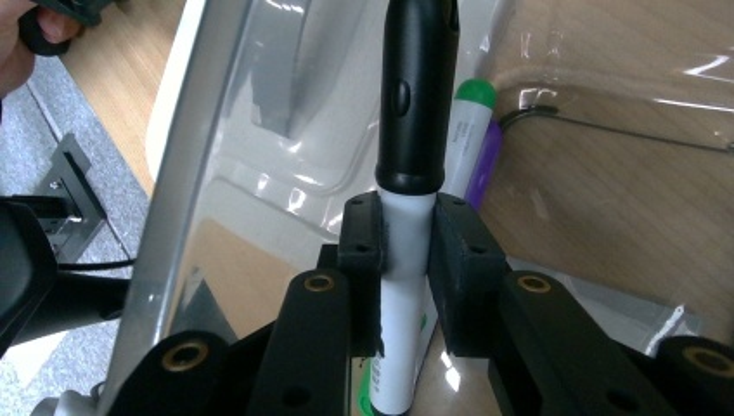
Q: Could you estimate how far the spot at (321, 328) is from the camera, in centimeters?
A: around 6.1 centimeters
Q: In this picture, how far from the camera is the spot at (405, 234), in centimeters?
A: around 9.7 centimeters
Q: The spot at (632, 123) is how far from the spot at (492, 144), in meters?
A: around 0.054 meters
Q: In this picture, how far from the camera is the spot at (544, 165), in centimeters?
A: around 15.5 centimeters
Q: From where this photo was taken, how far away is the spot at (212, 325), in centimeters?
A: around 21.2 centimeters
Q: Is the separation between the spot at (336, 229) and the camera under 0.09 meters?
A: no
